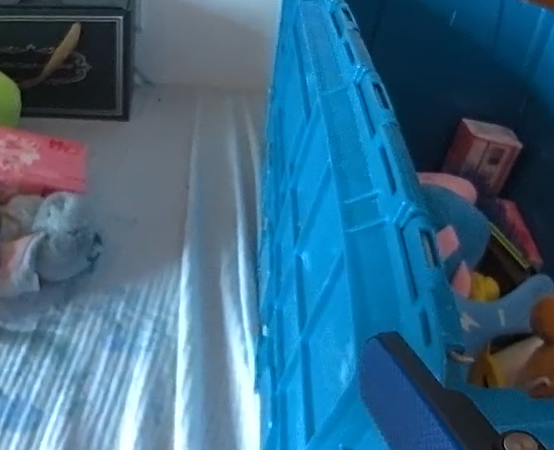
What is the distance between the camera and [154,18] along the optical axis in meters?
0.74

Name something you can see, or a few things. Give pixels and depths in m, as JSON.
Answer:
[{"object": "blue bin", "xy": [324, 282], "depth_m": 0.222}]

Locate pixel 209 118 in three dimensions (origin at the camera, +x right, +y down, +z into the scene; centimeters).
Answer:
(-10.0, -15.8, 75.6)

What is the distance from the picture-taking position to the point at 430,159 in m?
0.73

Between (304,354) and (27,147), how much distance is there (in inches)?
17.27

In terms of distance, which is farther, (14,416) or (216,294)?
(216,294)

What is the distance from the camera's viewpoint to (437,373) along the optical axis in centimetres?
14.3

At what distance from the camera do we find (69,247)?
46.0 centimetres

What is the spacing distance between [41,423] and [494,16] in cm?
69.5

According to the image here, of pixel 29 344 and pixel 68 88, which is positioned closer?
pixel 29 344

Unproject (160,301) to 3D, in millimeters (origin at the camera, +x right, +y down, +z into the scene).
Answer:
(-116, 78, 509)

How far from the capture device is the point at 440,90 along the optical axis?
2.189 feet

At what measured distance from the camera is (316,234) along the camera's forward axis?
263 millimetres

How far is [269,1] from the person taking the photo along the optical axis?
0.75 m

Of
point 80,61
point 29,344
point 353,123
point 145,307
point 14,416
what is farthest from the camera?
point 80,61

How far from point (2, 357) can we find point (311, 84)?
0.36 metres

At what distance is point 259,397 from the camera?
1.445 feet

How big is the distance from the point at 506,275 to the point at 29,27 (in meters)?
0.65
